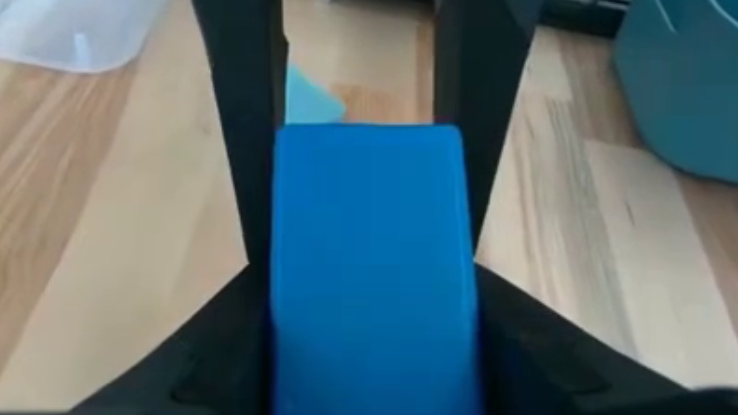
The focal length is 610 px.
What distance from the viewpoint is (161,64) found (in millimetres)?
291

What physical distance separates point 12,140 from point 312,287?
21.0cm

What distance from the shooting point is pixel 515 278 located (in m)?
0.252

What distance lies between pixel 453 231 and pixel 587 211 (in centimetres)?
21.1

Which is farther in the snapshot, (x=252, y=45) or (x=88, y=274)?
(x=88, y=274)

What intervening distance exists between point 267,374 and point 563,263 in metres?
0.201

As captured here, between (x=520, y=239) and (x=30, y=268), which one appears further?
(x=520, y=239)

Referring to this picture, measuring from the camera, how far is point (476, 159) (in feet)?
0.363

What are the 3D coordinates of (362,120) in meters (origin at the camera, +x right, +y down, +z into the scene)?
(-0.004, -0.042, 0.295)

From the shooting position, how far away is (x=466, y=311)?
0.286 feet

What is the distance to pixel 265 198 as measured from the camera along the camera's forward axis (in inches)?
4.34

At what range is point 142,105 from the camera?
27.0cm

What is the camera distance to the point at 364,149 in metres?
0.097

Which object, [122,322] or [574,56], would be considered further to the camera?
[574,56]

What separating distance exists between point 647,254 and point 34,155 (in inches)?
10.34

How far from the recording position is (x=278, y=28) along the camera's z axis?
11.4cm

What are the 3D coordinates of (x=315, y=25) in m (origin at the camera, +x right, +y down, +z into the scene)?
(-0.031, -0.103, 0.340)

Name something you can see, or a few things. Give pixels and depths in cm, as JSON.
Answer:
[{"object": "blue block", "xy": [368, 378], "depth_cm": 8.5}]
